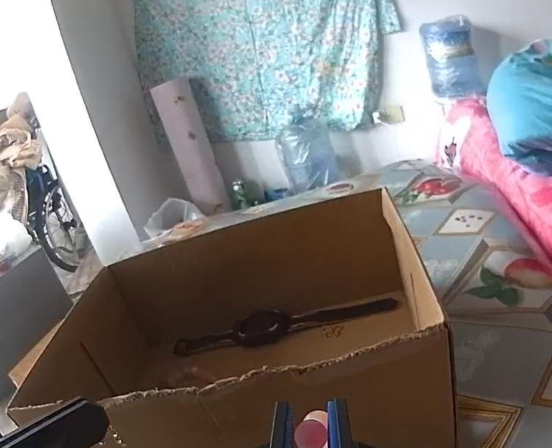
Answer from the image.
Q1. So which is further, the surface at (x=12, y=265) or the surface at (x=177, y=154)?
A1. surface at (x=177, y=154)

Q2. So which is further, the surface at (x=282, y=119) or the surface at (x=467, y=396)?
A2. surface at (x=282, y=119)

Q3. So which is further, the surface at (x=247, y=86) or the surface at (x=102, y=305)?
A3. surface at (x=247, y=86)

